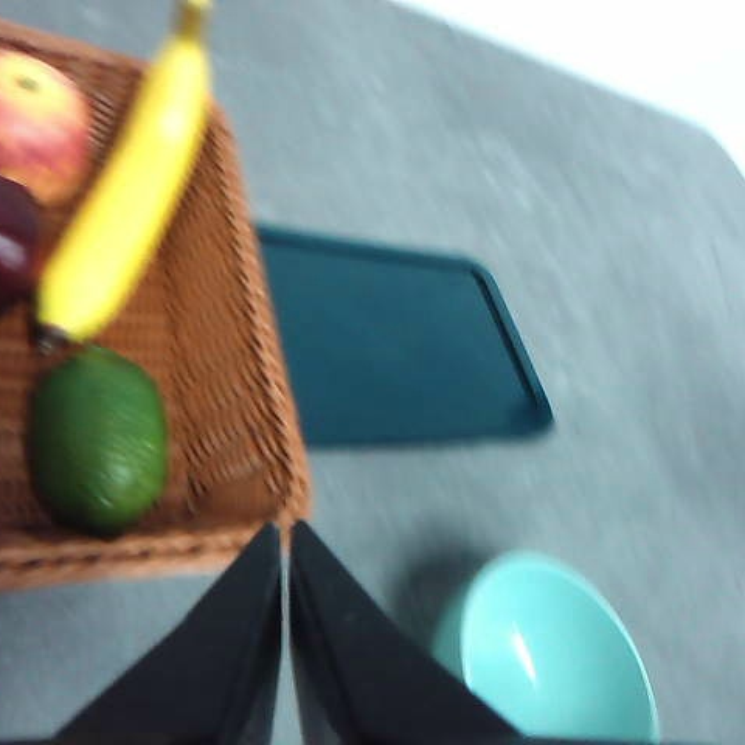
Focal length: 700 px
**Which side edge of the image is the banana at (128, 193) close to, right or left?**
Left

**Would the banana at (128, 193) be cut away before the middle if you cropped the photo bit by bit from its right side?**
No

